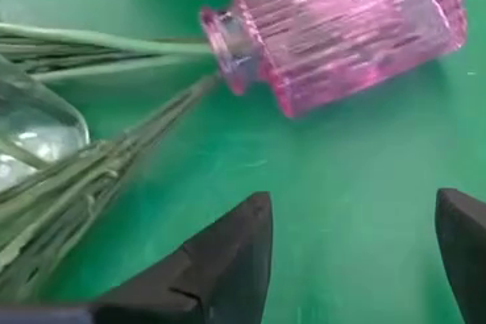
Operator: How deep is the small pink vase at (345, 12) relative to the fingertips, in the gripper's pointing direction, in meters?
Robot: 0.052
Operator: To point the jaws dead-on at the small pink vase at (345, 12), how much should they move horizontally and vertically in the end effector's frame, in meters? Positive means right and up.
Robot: 0.002, 0.046
